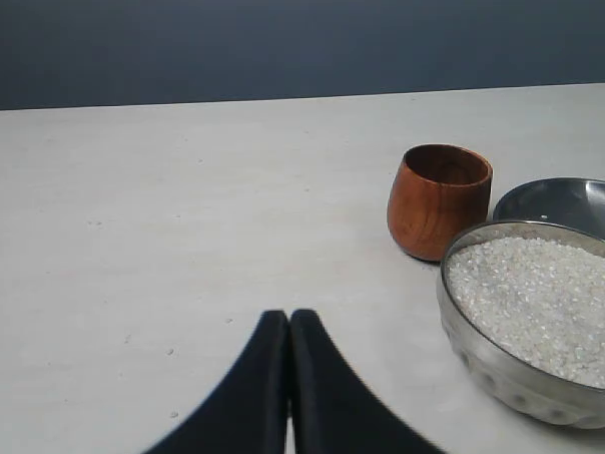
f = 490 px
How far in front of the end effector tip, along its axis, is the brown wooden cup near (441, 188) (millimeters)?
about 236 mm
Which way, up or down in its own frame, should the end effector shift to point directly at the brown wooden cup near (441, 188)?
down
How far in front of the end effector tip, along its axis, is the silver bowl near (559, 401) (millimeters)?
about 93 mm
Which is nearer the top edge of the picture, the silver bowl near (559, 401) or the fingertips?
the fingertips
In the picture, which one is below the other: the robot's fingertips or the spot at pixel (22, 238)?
the robot's fingertips
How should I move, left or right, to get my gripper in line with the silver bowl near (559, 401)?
right
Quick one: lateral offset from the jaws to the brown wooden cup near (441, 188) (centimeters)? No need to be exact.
11 cm to the right
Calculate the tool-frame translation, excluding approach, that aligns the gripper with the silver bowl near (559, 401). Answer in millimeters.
131 mm to the right, then 96 mm down
